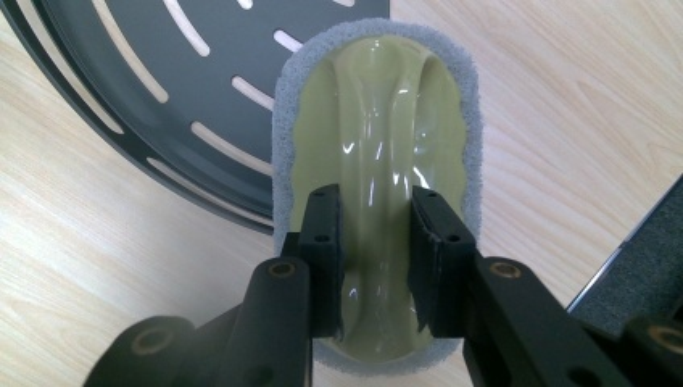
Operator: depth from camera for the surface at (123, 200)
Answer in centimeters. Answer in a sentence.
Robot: Measured from the camera, the surface at (123, 200) is 23.7 centimeters away.
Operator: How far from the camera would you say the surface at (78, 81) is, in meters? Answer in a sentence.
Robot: From where the picture was taken, the surface at (78, 81) is about 0.222 meters away.
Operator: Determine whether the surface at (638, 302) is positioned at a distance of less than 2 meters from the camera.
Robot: yes
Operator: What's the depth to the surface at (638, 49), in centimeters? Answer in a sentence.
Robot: The surface at (638, 49) sits 24.1 centimeters from the camera.
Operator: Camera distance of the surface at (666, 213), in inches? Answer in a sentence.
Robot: Along the camera's viewing axis, the surface at (666, 213) is 40.5 inches out.
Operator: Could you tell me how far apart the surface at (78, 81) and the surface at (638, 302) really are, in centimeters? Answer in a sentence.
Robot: A string stretched from the surface at (78, 81) to the surface at (638, 302) would measure 145.2 centimeters.
